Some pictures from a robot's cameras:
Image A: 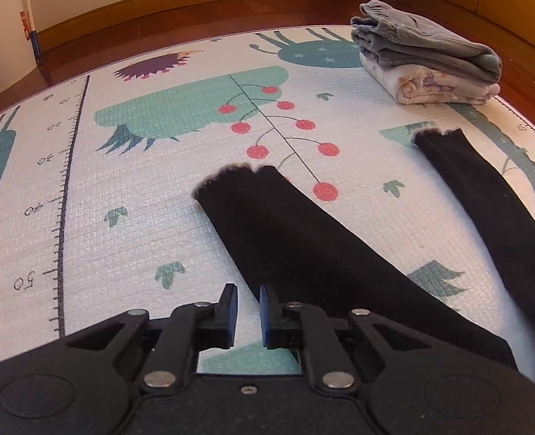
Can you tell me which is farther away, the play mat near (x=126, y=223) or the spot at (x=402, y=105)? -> The spot at (x=402, y=105)
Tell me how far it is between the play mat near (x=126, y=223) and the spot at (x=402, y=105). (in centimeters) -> 40.7 centimeters
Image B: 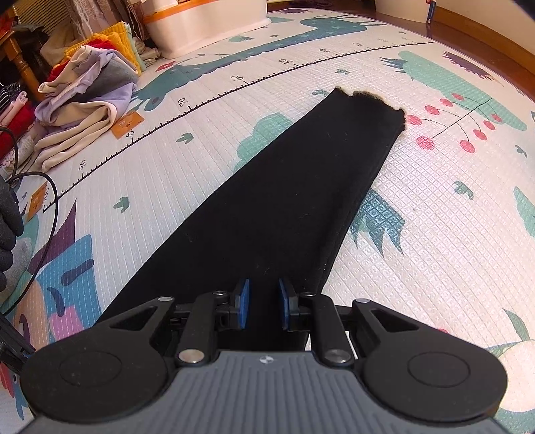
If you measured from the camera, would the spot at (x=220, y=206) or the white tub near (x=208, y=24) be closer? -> The spot at (x=220, y=206)
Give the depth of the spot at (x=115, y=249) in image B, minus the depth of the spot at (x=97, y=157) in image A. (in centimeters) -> -10.9 centimeters
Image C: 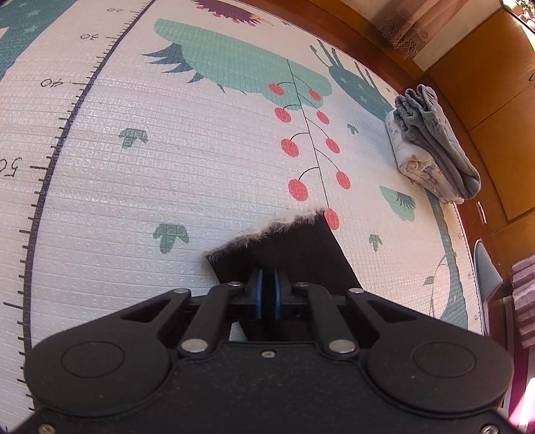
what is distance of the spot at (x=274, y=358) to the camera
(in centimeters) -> 5.6 centimeters
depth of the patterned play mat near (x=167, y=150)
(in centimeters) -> 19.2 centimeters
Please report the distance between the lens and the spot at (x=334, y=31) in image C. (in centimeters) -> 71.2 centimeters
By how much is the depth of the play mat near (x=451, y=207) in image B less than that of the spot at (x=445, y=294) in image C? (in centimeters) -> 15.5 centimeters
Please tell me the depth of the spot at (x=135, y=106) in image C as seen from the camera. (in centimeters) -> 19.2 centimeters
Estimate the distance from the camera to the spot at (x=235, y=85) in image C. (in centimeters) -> 27.1 centimeters
